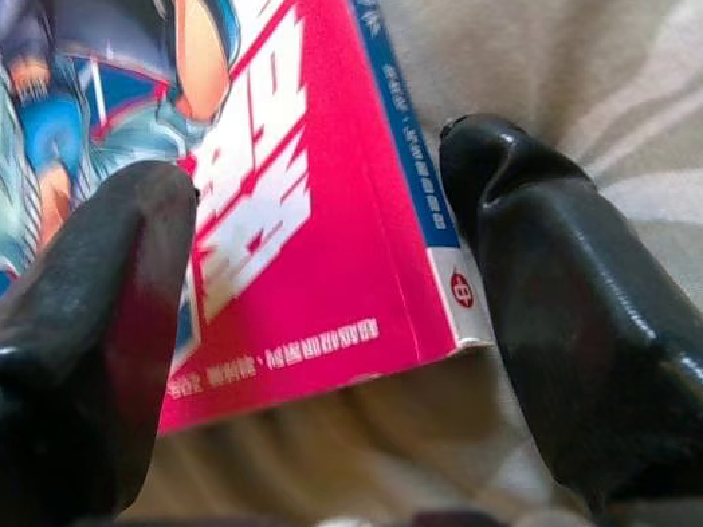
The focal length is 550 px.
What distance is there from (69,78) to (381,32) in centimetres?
9.1

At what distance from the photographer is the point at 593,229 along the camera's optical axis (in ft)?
0.22

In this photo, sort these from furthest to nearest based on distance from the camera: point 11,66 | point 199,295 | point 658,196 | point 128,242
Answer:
point 11,66 → point 199,295 → point 658,196 → point 128,242

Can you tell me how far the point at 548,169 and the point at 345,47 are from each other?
0.149ft

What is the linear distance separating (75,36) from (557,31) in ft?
0.41

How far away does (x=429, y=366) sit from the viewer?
0.10 m

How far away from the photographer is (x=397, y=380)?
4.07 inches

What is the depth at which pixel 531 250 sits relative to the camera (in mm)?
76

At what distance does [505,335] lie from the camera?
3.39 inches

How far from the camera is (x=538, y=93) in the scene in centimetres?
9.5

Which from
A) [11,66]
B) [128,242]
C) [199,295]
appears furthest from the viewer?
[11,66]

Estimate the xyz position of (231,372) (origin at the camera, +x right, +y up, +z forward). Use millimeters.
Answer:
(-25, -22, 108)

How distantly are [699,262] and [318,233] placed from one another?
0.06 m

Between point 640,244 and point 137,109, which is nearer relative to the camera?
point 640,244

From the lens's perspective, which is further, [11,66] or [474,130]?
[11,66]

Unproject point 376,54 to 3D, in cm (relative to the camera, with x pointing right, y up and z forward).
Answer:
(0.5, 4.0, 10.2)

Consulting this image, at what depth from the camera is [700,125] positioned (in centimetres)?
8.0

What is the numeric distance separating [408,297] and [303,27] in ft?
0.20

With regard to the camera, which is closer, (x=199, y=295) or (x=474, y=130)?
(x=474, y=130)

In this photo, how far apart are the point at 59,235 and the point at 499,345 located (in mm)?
67

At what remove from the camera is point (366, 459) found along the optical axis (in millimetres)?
108

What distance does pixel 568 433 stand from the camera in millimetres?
69

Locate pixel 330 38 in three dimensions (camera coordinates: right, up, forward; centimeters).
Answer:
(-0.4, 4.4, 10.4)
